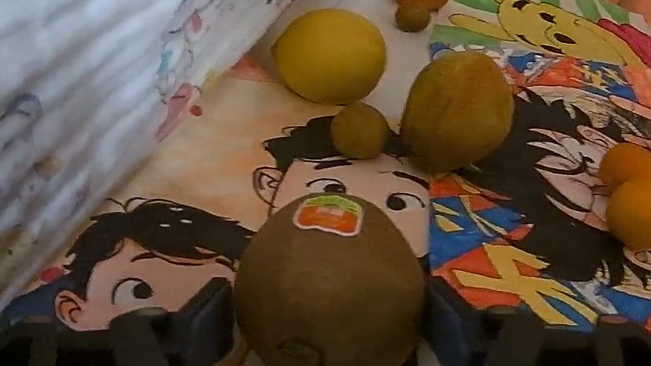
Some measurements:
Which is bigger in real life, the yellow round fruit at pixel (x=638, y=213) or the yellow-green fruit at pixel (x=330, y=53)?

The yellow-green fruit.

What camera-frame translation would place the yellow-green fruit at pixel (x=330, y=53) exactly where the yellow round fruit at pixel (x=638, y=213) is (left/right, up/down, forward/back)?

0.143 m to the right / 0.081 m down / 0.059 m back.

